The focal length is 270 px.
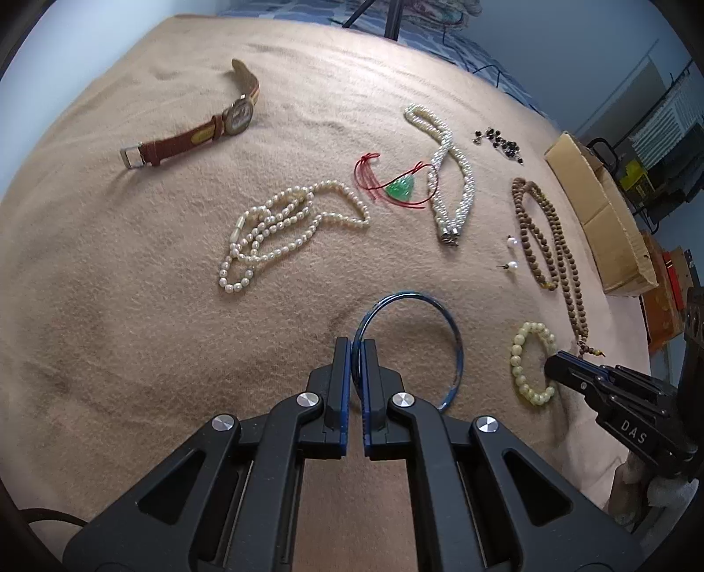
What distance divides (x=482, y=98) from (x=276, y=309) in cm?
46.6

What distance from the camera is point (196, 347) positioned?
10.9 cm

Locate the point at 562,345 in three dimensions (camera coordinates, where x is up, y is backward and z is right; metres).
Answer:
(-0.058, -0.176, 0.179)

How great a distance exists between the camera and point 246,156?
0.159 m

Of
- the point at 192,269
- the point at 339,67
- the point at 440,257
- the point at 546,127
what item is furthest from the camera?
the point at 546,127

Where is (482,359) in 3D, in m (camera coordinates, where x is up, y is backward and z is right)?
(-0.050, -0.149, 0.080)

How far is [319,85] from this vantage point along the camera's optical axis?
0.221 m

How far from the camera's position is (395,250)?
16.1 centimetres

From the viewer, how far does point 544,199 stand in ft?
0.838

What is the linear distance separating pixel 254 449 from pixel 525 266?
0.225m

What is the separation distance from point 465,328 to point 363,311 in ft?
0.217

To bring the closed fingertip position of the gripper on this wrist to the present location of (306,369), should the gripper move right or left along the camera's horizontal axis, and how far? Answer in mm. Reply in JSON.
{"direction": "left", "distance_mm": 21}

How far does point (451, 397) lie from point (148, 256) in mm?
183

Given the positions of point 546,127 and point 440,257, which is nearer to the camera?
point 440,257

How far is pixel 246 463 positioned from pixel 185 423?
0.188 feet

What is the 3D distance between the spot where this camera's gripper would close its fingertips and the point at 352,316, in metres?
0.017

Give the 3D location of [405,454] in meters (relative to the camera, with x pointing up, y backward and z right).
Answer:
(-0.051, -0.066, 0.015)

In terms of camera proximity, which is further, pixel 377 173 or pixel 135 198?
pixel 377 173

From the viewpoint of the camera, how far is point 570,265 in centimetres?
22.3

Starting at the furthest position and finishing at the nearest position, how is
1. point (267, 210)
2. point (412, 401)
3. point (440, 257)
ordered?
1. point (440, 257)
2. point (267, 210)
3. point (412, 401)

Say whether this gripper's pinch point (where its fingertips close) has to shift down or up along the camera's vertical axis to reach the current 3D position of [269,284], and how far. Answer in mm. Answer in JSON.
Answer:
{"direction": "up", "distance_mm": 31}

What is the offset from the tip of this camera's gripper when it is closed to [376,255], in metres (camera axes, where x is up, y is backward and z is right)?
(0.048, -0.026, 0.014)

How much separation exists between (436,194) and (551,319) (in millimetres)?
142

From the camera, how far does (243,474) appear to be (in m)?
0.058

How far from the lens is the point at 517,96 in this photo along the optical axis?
534mm

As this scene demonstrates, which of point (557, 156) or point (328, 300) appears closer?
point (328, 300)

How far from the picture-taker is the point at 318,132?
0.615 ft
